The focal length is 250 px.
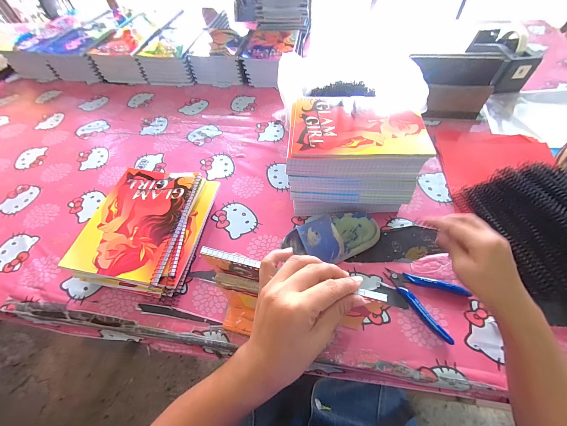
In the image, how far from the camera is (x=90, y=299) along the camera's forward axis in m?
0.41

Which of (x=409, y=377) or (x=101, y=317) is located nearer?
(x=409, y=377)

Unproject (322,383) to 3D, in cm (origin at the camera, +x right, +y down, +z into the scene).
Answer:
(7.1, 31.1, 45.8)

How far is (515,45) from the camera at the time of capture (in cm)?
63.7

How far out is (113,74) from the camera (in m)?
0.83

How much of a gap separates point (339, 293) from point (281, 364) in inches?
2.96

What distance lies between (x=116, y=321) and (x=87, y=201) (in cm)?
29.6

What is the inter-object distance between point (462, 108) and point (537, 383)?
603mm

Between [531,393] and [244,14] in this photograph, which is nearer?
[531,393]

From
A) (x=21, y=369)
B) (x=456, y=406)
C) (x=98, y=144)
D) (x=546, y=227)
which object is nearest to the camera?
(x=546, y=227)

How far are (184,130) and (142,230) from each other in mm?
361

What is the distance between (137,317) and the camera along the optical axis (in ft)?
1.26

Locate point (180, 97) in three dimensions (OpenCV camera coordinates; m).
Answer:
(-0.312, -0.349, 0.756)

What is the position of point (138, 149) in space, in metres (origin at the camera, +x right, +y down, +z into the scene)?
(-0.362, -0.159, 0.625)

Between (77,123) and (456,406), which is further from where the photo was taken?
(456,406)

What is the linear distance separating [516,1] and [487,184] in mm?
1719

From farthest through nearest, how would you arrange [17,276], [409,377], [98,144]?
1. [98,144]
2. [17,276]
3. [409,377]

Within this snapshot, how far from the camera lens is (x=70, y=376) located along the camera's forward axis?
1.11 metres

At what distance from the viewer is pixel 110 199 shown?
428 mm

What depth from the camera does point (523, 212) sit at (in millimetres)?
411

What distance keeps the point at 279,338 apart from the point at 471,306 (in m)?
0.33

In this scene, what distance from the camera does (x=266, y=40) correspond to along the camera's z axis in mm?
768

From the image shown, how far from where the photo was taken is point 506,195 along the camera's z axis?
1.436ft
